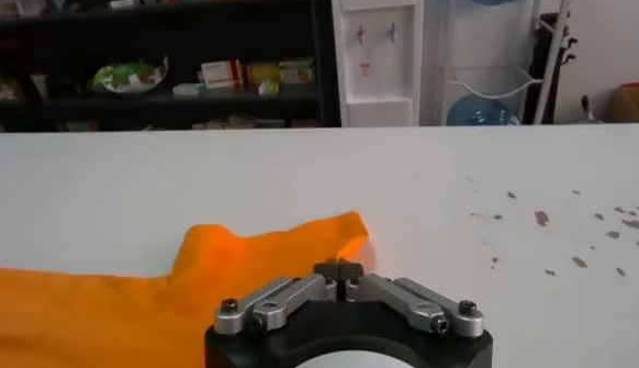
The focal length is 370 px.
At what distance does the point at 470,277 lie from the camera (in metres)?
0.227

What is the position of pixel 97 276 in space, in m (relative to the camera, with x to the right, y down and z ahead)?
(-0.162, 0.067, 0.263)

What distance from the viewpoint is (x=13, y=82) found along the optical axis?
1.973 metres

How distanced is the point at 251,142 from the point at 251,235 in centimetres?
16.1

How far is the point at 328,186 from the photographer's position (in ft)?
1.072

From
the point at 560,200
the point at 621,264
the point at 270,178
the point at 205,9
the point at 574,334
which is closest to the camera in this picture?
the point at 574,334

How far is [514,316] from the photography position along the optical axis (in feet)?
0.663

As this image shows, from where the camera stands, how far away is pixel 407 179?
32.1 cm

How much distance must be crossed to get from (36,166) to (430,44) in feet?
4.777

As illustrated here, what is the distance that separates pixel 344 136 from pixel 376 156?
0.190 ft

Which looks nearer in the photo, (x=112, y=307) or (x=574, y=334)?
(x=574, y=334)

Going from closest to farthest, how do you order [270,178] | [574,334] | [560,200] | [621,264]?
1. [574,334]
2. [621,264]
3. [560,200]
4. [270,178]

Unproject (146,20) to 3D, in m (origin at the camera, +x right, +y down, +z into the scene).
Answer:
(-0.809, -0.764, 1.688)

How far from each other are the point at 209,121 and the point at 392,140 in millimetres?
1708

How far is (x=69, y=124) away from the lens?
2.071 m

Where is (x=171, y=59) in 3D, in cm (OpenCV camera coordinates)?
(-72.6, -60.9, 177.9)

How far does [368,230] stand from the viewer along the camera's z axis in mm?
275

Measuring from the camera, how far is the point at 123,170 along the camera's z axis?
15.58 inches

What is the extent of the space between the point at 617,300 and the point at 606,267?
0.083 feet

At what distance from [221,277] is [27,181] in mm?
306

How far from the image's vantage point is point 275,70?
1.610m

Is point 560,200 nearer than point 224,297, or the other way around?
point 224,297

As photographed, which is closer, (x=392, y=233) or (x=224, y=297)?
(x=224, y=297)
